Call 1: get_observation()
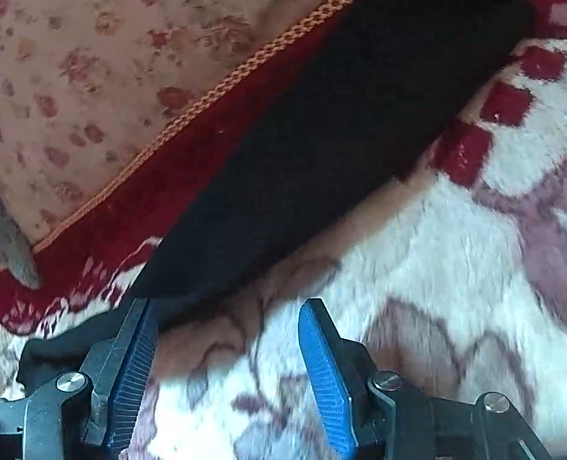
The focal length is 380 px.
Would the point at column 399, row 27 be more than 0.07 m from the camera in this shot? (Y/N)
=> Y
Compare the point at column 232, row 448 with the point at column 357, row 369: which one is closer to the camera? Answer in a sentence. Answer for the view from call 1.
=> It's the point at column 357, row 369.
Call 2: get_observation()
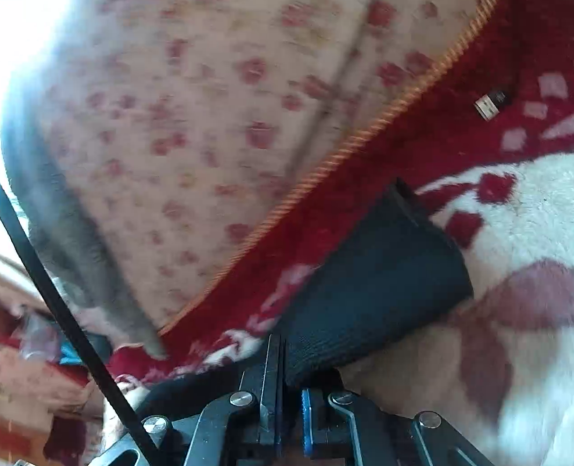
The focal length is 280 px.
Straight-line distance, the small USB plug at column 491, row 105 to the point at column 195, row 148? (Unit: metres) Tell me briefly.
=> About 0.262 m, straight-line.
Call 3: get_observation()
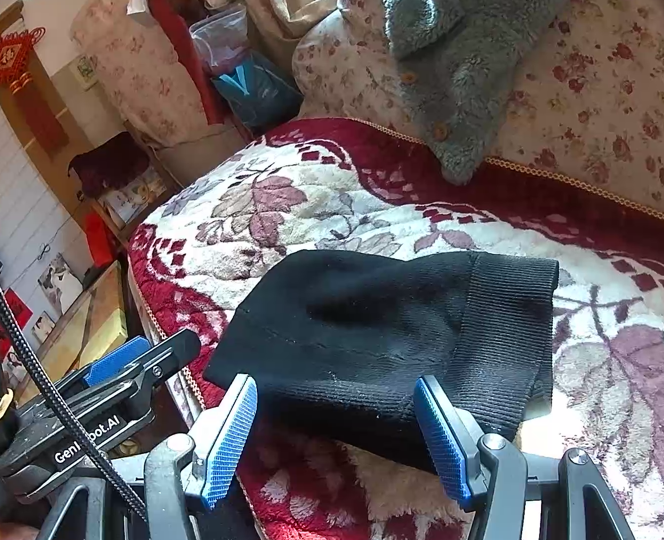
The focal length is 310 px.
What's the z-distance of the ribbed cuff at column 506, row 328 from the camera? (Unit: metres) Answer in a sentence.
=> It's about 0.133 m away.
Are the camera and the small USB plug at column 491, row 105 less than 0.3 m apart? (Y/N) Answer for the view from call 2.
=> Y
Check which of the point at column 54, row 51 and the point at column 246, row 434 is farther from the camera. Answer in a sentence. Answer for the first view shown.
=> The point at column 54, row 51 is further.
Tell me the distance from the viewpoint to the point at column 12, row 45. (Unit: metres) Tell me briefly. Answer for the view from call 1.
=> Roughly 0.250 m from the viewpoint.
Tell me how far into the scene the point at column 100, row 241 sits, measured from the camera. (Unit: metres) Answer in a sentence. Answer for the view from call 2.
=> The camera is 0.438 m from the point at column 100, row 241.
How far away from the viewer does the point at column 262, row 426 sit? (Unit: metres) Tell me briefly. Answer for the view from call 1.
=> Estimated at 0.153 m.
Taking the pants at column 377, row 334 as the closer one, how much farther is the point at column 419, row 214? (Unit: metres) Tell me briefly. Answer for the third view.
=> Roughly 0.216 m.
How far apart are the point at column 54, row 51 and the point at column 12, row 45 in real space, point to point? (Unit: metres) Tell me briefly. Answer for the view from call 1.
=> About 0.057 m, straight-line.
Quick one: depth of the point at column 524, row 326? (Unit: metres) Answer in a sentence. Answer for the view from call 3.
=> The point at column 524, row 326 sits about 0.128 m away.
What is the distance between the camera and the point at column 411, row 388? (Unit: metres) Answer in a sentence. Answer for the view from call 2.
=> The depth is 0.099 m.
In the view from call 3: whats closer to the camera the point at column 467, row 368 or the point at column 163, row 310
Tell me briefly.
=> The point at column 467, row 368, it seems.
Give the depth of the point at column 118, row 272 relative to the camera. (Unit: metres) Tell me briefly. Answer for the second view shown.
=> Estimated at 0.470 m.
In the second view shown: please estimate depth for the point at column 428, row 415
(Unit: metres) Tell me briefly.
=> Roughly 0.061 m.
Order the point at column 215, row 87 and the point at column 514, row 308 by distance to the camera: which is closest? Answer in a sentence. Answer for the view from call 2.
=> It looks like the point at column 514, row 308 is nearer.
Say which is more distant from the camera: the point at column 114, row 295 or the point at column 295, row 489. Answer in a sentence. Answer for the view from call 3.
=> It's the point at column 114, row 295.
